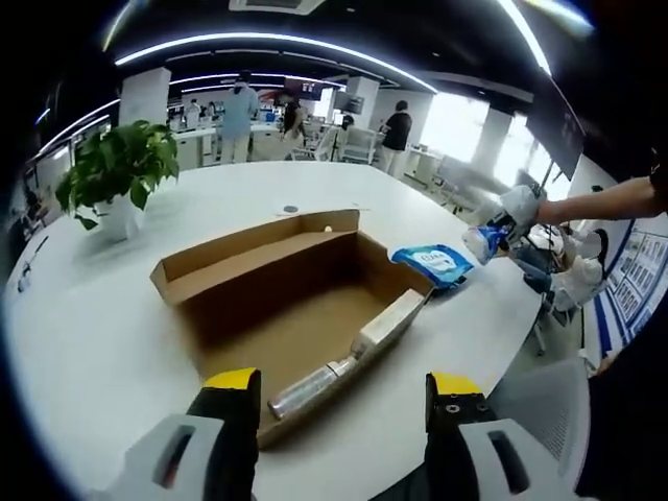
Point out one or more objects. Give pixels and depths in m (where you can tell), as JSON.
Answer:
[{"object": "clear wrapped roll", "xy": [314, 384]}, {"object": "wipes pack", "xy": [433, 262], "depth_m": 0.414}, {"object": "potted plant", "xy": [116, 172]}, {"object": "round white table", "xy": [94, 344]}, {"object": "open cardboard shoe box", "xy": [281, 304], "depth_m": 0.307}]

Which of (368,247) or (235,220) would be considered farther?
(235,220)

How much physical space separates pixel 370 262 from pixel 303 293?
0.116 metres

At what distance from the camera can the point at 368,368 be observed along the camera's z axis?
0.265 meters

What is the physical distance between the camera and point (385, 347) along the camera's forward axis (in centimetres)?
28.5

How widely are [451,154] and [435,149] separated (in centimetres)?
39.7

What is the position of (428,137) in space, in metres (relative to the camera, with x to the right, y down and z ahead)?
(1.858, -2.967, 3.931)

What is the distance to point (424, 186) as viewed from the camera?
391.3cm

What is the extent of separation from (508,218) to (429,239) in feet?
0.790

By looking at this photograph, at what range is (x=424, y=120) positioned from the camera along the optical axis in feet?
12.688

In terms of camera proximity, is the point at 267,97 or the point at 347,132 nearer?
the point at 347,132

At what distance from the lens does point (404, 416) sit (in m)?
0.218

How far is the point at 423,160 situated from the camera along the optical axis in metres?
3.736

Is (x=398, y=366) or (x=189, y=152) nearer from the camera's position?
(x=398, y=366)

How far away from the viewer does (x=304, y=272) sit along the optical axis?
1.007 ft

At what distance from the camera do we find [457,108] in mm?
3174

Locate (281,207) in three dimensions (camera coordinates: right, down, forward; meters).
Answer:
(-0.171, -0.175, 0.562)

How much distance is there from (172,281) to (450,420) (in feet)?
1.245
